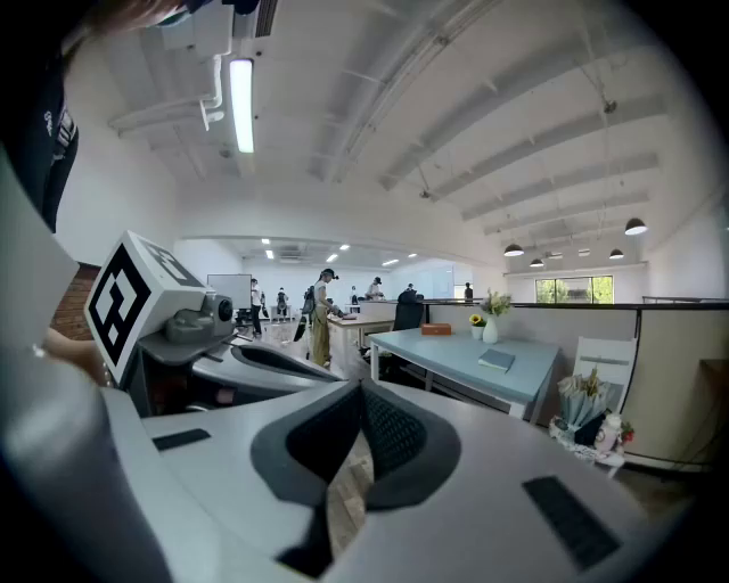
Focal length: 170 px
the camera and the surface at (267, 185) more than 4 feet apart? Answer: yes
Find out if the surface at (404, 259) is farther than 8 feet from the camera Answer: yes
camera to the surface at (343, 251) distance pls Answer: 18.1 feet
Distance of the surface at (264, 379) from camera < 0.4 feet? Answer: yes
